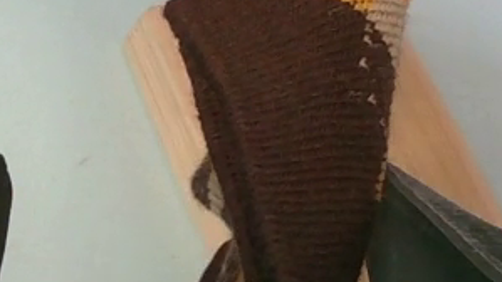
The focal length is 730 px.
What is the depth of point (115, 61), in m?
0.527
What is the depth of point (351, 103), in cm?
12.0
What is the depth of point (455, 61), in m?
0.712
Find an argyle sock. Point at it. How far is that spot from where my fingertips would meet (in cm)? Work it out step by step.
Where the fingertips would meet: at (183, 175), depth ≈ 14.9 cm
Argyle sock: at (286, 24), depth ≈ 12.5 cm
Forward = object depth - fingertip depth = 12.5 - 14.9 = -2.4 cm
Right of the fingertips ≈ 1.8 cm
Down from the fingertips ≈ -2.9 cm
Distance = sqrt(forward^2 + right^2 + down^2) = sqrt((-2.4)^2 + 1.8^2 + (-2.9)^2) = 4.2 cm
